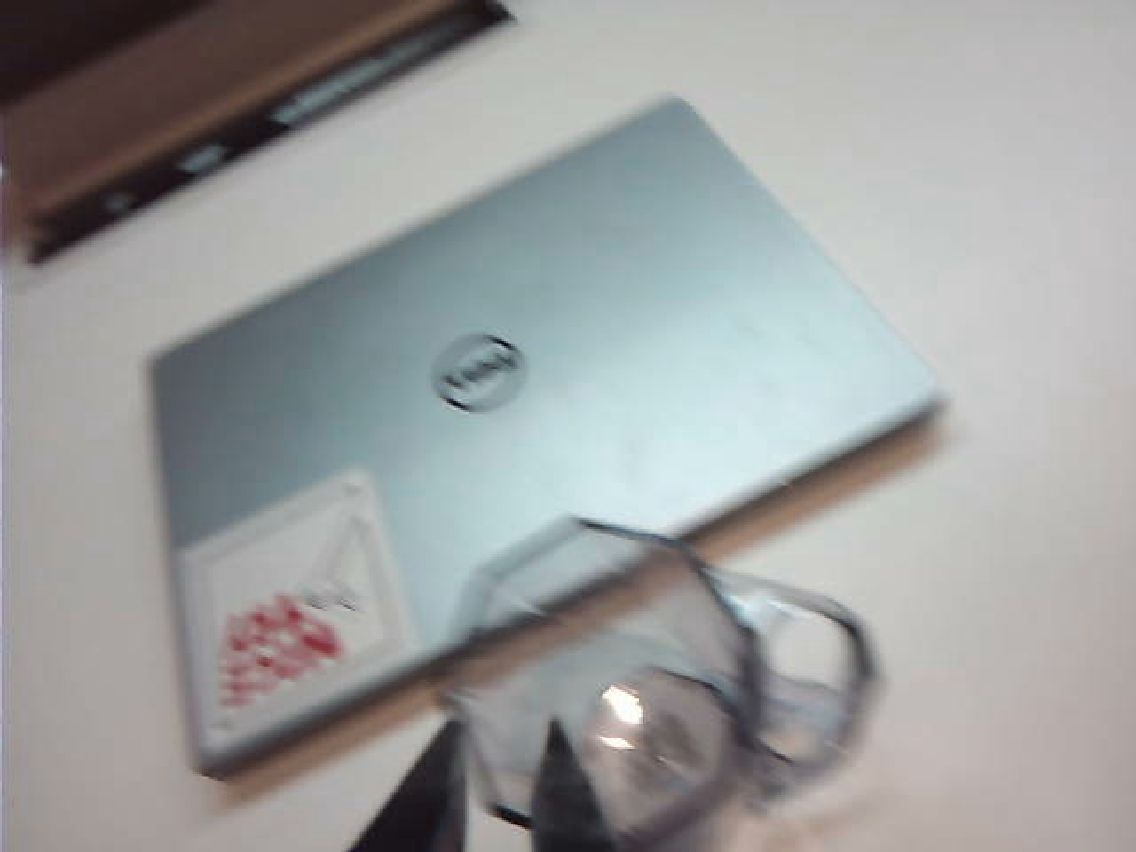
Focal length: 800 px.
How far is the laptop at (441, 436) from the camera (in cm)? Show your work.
True size ≈ 31.7 cm
Edges: (174, 572), (817, 247)
Size in pixels = √((817 - 174)² + (572 - 247)²) = 720 px
Distance = focal length × true size / size in pixels = 800 × 31.7 / 720 = 35.2 cm
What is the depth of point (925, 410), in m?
0.308
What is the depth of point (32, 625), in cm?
38.7
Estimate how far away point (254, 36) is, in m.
0.579
